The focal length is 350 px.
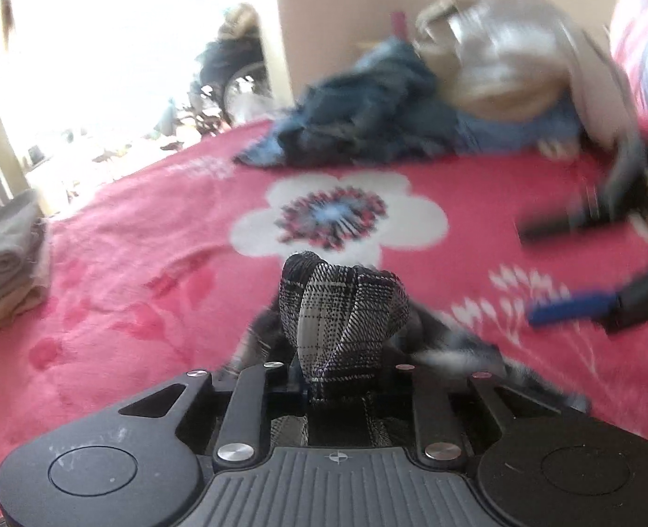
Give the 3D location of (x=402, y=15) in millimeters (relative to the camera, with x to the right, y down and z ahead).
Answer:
(334, -1100, 1242)

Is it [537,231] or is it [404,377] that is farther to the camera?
[537,231]

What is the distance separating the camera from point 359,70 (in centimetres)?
51.2

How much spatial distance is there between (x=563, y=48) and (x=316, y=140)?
1.332 feet

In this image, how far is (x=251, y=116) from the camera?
1.726 meters

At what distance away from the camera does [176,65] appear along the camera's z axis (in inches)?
72.07

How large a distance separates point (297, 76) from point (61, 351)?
5.321 ft

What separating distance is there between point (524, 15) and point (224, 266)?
57.2cm

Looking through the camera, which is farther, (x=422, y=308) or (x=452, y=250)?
(x=452, y=250)

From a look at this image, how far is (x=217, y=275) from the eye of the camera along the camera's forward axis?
0.342 metres

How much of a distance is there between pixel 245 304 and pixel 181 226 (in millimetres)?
196

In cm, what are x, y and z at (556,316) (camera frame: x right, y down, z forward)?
(13.2, 3.0, 16.6)

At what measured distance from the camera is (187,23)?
1698 millimetres

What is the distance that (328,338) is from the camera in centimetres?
10.8

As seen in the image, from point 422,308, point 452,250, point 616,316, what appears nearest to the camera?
point 616,316

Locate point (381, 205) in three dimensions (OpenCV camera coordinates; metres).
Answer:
(0.065, -0.066, 0.394)

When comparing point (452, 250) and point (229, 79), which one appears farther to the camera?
point (229, 79)

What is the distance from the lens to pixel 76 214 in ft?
1.764

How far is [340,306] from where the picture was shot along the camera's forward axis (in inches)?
4.38

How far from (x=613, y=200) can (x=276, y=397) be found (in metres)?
0.142

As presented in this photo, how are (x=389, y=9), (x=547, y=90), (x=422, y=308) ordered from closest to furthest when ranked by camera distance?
(x=422, y=308), (x=547, y=90), (x=389, y=9)

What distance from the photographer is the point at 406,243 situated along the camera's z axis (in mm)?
332

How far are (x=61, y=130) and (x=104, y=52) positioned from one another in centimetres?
64.3
